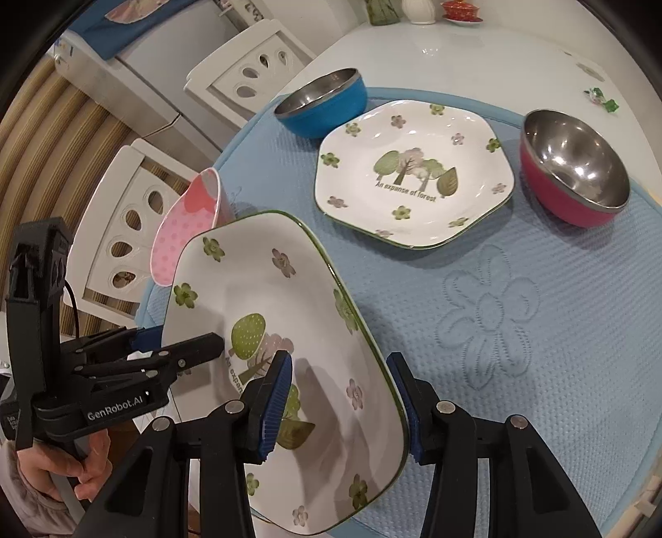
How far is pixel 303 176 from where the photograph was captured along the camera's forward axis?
0.901 ft

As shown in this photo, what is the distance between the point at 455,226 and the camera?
0.168 m

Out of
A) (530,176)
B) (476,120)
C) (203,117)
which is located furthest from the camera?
(203,117)

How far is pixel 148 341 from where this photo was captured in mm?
191

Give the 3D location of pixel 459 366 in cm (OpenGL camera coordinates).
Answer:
(9.3, -5.3, -16.6)

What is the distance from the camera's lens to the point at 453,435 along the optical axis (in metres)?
0.060

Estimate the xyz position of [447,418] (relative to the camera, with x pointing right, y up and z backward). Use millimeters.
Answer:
(36, -39, -68)

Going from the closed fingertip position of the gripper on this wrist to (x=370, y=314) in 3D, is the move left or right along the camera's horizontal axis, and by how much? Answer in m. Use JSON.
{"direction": "right", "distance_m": 0.030}

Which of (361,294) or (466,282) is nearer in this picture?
(466,282)

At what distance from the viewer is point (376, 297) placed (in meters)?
0.205

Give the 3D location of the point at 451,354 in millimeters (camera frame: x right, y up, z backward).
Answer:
(87, -45, -170)

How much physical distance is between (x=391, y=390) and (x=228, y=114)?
0.566m

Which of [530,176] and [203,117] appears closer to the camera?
[530,176]

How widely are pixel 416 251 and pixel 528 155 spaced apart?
0.132 metres

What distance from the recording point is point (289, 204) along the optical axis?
26.9 centimetres

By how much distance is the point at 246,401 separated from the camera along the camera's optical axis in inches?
3.22

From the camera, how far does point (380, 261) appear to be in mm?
212

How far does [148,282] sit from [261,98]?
453 mm

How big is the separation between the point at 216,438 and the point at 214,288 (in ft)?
0.435

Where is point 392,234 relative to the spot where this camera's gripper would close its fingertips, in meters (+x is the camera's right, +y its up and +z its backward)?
(0.045, 0.081, -0.060)

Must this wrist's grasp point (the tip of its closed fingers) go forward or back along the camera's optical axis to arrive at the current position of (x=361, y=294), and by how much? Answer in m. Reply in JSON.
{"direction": "forward", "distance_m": 0.081}

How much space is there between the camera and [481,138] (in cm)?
17.9

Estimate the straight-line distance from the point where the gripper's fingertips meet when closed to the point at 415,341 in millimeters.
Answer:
82

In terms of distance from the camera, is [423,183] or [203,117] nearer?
[423,183]

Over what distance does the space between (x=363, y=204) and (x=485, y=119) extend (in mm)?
193

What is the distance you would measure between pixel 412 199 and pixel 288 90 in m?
0.385

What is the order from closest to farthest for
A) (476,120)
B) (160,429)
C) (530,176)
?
(160,429) < (530,176) < (476,120)
